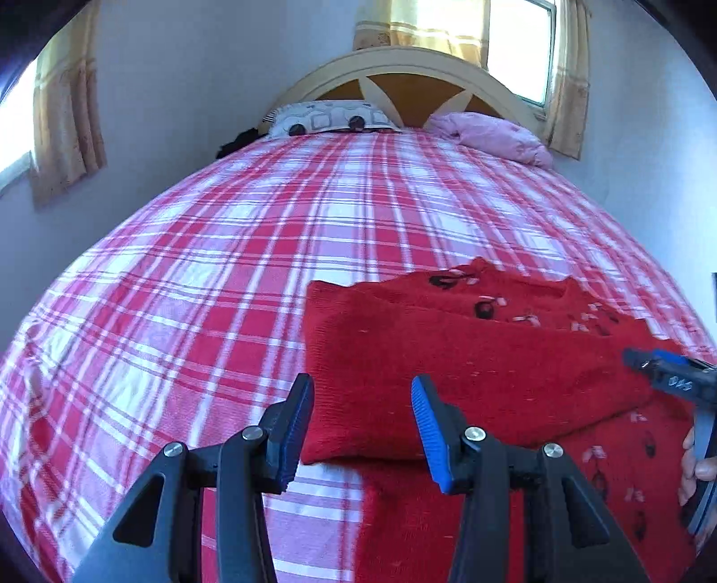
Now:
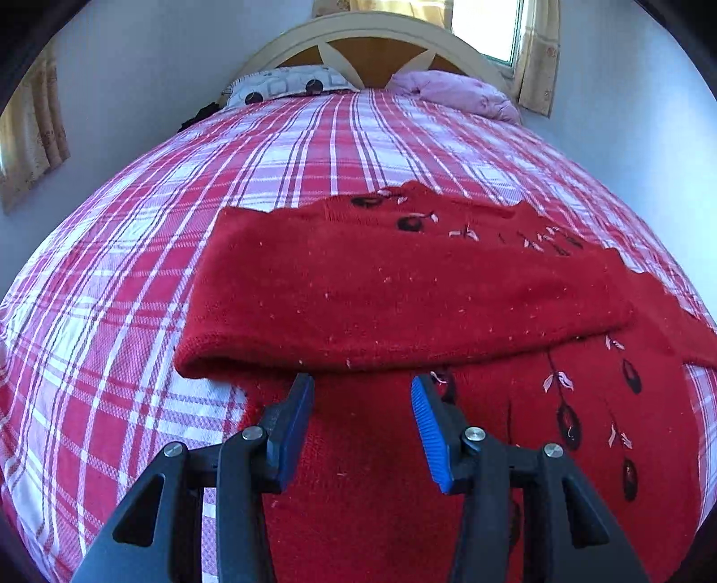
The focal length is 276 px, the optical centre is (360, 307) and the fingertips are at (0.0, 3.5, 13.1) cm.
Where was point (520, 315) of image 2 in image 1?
[573, 401]
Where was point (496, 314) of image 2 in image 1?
[555, 401]
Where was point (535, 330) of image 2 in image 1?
[582, 414]
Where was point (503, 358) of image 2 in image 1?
[557, 438]
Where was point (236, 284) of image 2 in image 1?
[345, 375]
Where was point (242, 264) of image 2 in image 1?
[348, 352]
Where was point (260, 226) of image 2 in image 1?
[357, 308]
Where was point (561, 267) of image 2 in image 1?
[603, 350]
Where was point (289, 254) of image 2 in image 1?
[391, 344]
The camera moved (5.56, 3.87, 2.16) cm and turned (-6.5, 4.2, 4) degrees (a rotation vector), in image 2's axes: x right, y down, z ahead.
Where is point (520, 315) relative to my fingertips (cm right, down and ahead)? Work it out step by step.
In image 1: (573, 401)
Lens distortion: too large to triangulate
Estimated depth ≈ 16.3 cm
Right of the camera ≈ 10.8 cm
Down from the camera ≈ 0.5 cm
Offset = (right, down, depth) − fingertips = (10.8, 0.5, 16.3) − (0.0, 3.5, 13.1) = (10.8, -3.0, 3.2) cm
Between the fingers? no
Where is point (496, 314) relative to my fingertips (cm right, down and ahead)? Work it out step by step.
In image 1: (555, 401)
Lens distortion: too large to triangulate
Estimated depth ≈ 16.2 cm
Right of the camera ≈ 8.8 cm
Down from the camera ≈ 0.4 cm
Offset = (right, down, depth) − fingertips = (8.8, 0.4, 16.2) − (0.0, 3.5, 13.1) = (8.8, -3.1, 3.1) cm
Between the fingers? no
